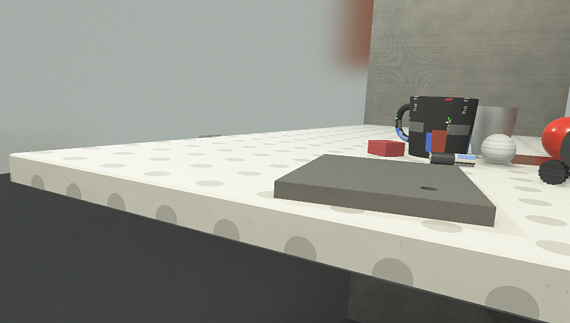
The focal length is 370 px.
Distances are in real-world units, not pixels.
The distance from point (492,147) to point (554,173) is 11.3 cm.
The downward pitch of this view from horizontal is 9°.
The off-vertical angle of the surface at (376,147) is 0°.
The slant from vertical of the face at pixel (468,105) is 3°.
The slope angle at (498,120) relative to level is 85°.
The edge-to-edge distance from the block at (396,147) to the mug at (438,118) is 1.8 cm.
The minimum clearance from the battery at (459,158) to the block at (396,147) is 4.9 cm.
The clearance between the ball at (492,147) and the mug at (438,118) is 1.8 cm.
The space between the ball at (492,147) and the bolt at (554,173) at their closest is 8.3 cm.
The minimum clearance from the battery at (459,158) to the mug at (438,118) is 3.6 cm.
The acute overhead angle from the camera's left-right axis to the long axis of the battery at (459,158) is 13°.
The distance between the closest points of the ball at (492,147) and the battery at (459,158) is 2.9 cm.
